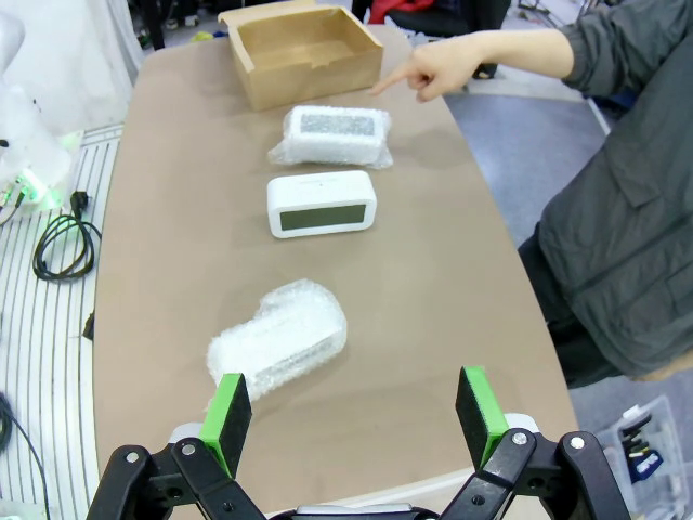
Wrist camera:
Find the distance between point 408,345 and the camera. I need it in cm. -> Close to 46.7 centimeters.
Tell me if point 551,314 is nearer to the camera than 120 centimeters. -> yes
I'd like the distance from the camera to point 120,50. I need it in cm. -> The depth is 157.9 centimeters.
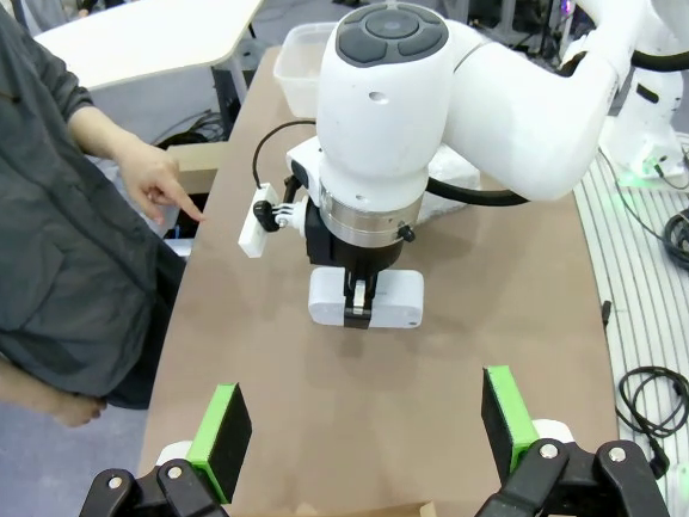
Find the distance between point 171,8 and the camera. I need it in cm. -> Close to 117.3 centimeters.
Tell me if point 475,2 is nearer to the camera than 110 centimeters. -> no
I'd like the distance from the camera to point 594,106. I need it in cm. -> The depth is 23.3 centimeters.
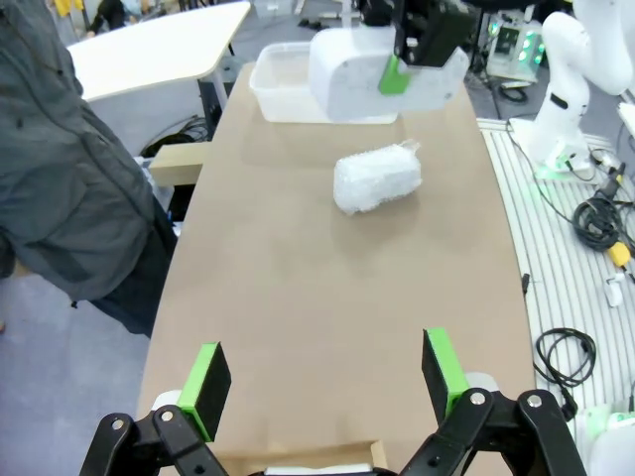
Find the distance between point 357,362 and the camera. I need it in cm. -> Close to 49.4 centimeters.
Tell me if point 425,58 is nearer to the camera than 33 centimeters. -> yes
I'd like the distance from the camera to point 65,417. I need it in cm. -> The depth is 122.5 centimeters.
